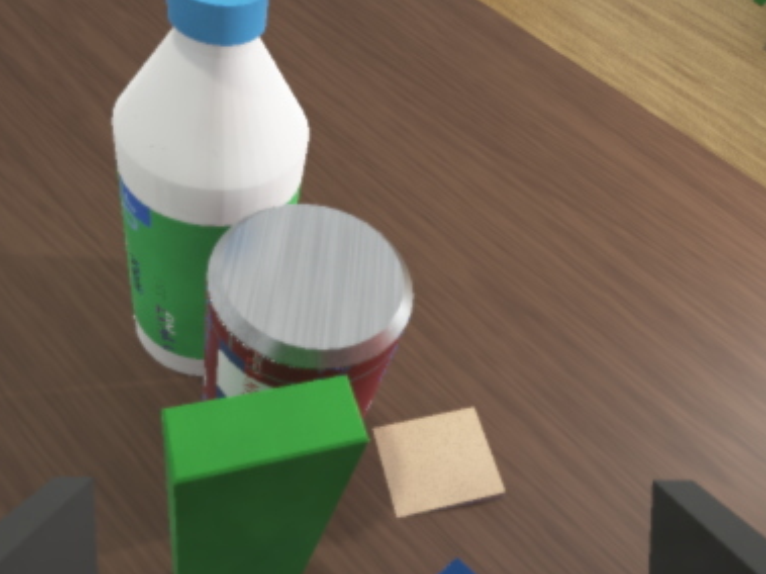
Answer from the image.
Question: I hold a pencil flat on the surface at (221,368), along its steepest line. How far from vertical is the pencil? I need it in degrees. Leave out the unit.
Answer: 0

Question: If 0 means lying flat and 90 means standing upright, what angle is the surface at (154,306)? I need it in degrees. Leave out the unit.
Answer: 90

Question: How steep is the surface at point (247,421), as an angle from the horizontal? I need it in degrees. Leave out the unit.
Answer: 0

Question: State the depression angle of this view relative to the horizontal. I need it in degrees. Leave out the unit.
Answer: 50

